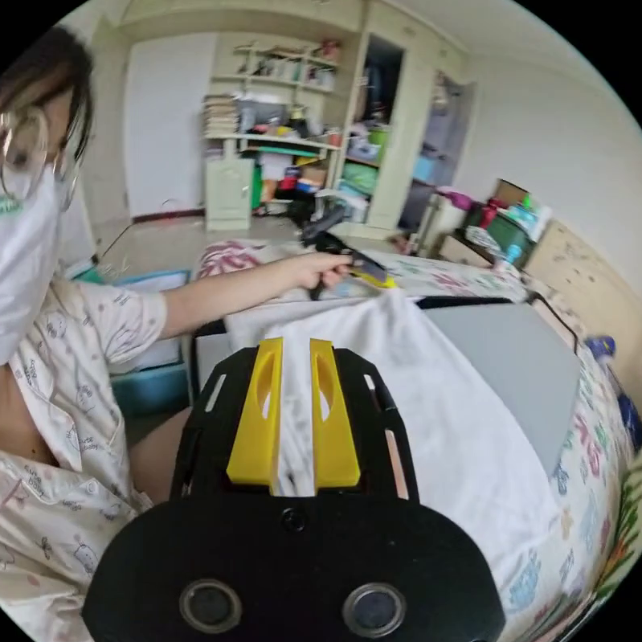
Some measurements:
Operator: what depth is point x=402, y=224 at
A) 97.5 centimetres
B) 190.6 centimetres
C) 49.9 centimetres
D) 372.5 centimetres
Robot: D)
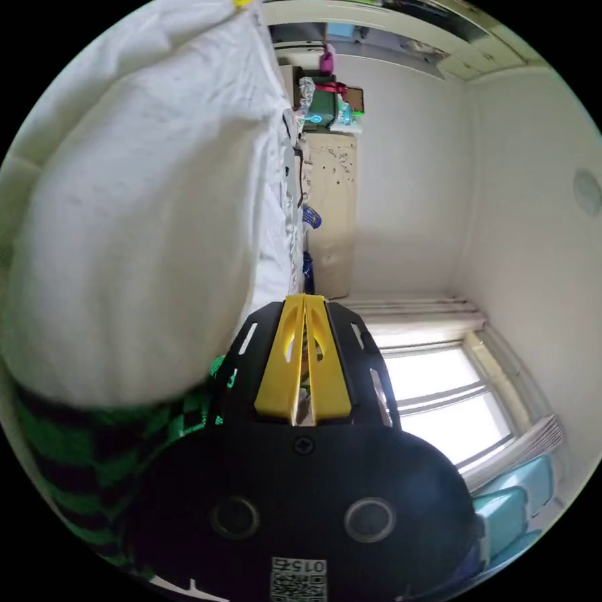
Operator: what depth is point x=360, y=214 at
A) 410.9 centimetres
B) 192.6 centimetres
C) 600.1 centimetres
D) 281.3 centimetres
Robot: D)
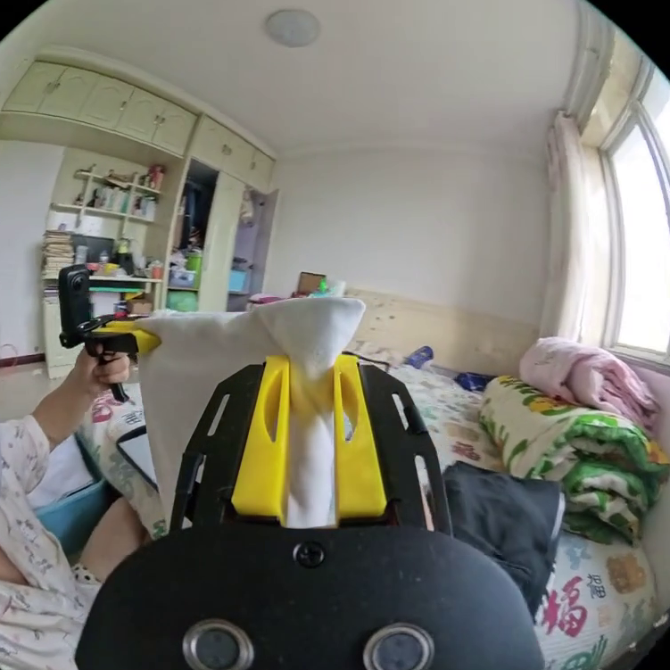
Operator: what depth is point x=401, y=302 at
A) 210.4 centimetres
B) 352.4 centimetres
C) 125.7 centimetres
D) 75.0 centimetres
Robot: B)
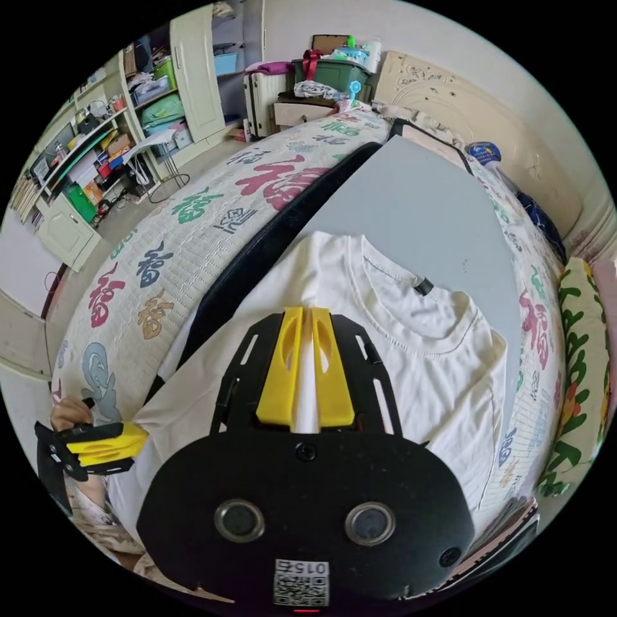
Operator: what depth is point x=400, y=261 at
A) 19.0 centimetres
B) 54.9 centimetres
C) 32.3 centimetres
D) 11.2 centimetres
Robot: C)
